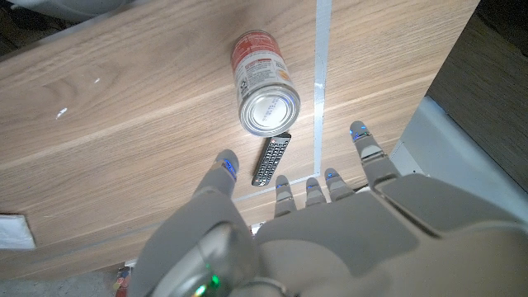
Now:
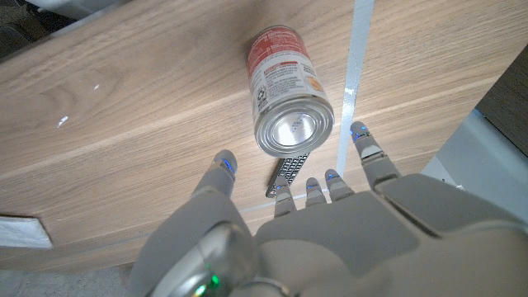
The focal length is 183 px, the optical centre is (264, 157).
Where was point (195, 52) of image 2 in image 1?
[187, 51]
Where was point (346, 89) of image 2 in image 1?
[315, 84]
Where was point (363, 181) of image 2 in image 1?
[338, 169]
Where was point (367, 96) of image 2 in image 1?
[334, 89]
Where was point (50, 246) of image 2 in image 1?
[33, 247]
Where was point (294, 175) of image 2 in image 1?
[276, 162]
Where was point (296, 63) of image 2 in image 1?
[270, 60]
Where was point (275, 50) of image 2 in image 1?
[254, 50]
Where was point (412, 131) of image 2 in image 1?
[375, 121]
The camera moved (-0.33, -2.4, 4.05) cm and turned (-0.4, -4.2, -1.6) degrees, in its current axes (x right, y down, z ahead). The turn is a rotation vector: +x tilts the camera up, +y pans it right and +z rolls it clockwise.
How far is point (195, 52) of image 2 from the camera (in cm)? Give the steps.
Match in image 1: (187, 51)
Lens distortion: small, but non-square pixels can throw off triangulation
Depth by eye ≈ 19.0 cm
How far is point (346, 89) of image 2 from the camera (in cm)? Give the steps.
Match in image 1: (315, 84)
Lens distortion: small, but non-square pixels can throw off triangulation
Depth by eye ≈ 25.0 cm
